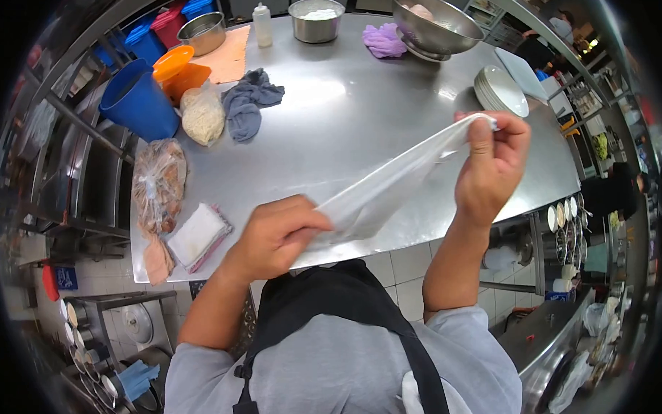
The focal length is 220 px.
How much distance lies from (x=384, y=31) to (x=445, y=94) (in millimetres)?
366

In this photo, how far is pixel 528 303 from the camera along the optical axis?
1.456 meters

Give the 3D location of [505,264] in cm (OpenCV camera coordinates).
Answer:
(103.6, 33.8, 100.0)

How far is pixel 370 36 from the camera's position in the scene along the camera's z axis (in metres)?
0.661

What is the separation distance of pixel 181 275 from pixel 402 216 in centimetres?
59.9

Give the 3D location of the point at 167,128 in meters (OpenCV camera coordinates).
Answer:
(-0.482, -0.234, 0.499)

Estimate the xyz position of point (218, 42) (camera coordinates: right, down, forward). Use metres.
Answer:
(-0.441, -0.640, 0.612)

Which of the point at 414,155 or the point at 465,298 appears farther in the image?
the point at 465,298

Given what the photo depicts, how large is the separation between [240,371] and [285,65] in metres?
0.815

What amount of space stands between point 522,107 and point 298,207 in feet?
3.038

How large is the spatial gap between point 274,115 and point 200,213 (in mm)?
339

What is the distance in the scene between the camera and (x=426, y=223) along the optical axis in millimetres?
558

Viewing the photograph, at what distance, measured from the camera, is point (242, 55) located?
0.626 meters

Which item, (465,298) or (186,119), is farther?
(186,119)

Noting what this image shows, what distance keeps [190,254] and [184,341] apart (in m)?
0.232

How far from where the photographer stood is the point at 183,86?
0.506 meters

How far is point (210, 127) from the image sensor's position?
0.519 metres

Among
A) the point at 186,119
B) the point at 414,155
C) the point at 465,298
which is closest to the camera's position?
the point at 414,155

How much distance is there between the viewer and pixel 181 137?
0.563 metres

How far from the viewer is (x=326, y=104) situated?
0.615m

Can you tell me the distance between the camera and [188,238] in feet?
1.469

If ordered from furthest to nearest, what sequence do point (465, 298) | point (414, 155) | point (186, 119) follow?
1. point (186, 119)
2. point (465, 298)
3. point (414, 155)
